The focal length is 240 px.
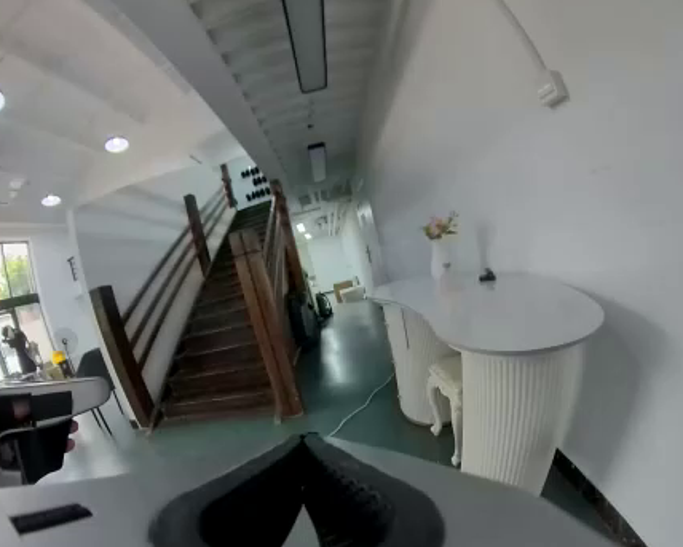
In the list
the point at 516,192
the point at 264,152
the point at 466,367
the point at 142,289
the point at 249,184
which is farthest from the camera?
the point at 249,184

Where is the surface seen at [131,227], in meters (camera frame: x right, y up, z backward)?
(-2.140, 0.574, -1.975)

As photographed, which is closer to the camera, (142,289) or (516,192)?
(516,192)

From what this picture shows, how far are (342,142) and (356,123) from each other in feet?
1.453

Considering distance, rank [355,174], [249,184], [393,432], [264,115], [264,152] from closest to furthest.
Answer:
[393,432], [264,115], [264,152], [355,174], [249,184]

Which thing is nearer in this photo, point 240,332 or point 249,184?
point 240,332

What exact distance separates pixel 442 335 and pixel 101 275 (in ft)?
7.901

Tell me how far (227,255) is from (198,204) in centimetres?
110.1

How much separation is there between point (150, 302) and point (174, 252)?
0.894 m

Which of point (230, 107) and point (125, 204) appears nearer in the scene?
point (230, 107)

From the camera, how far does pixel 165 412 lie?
152.6cm

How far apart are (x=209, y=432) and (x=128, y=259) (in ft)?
5.950

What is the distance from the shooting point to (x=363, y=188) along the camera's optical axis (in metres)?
3.667

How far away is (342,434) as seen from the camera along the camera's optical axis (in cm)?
117.8

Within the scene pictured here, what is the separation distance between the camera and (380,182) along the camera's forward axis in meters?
2.709

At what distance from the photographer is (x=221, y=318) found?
8.022 feet

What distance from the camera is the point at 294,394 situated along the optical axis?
1.438 meters

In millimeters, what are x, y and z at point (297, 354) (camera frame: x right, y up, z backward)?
(-477, -897, -2524)

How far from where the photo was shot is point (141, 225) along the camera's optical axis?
7.007 feet

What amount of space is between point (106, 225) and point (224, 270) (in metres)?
1.773

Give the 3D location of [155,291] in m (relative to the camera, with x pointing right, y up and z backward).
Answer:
(-1.945, -0.124, -2.097)

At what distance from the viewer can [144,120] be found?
3578 mm

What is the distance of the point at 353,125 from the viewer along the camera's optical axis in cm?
285.8
